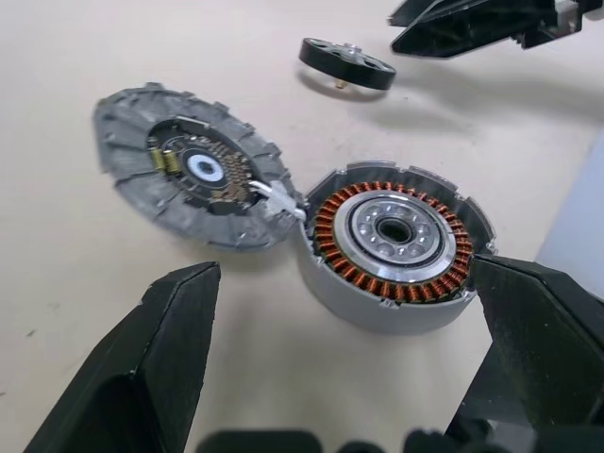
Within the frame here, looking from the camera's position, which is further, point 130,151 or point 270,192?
point 270,192

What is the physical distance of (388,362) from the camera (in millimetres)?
154

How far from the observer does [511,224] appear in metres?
0.221

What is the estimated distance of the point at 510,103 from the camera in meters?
0.321

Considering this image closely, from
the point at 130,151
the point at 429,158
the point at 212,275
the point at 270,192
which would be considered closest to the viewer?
the point at 212,275

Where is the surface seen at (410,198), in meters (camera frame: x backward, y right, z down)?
(-0.185, 0.053, -0.015)

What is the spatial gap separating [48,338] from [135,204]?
7.1 centimetres

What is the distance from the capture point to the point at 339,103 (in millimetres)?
281

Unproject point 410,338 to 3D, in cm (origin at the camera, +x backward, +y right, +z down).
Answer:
(-16.3, 4.7, 4.8)

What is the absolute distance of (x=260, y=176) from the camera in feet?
0.542

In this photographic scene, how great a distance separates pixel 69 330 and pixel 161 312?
0.328 feet

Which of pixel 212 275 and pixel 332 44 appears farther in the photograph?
pixel 332 44

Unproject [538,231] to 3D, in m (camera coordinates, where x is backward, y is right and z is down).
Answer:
(-0.220, 0.140, 0.002)

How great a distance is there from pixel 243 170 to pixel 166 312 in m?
0.103

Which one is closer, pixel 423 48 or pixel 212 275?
pixel 212 275

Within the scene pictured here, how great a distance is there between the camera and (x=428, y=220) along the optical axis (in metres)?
0.175

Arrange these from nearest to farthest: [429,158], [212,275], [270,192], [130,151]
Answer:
[212,275] → [130,151] → [270,192] → [429,158]

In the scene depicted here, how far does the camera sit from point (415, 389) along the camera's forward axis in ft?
0.485

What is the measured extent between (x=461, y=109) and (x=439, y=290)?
0.682 feet

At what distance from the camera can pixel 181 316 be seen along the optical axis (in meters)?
0.075

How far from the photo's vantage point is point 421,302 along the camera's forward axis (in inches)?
5.79

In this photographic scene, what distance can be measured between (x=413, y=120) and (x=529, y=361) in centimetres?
23.4

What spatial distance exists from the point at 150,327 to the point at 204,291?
1.00 inches
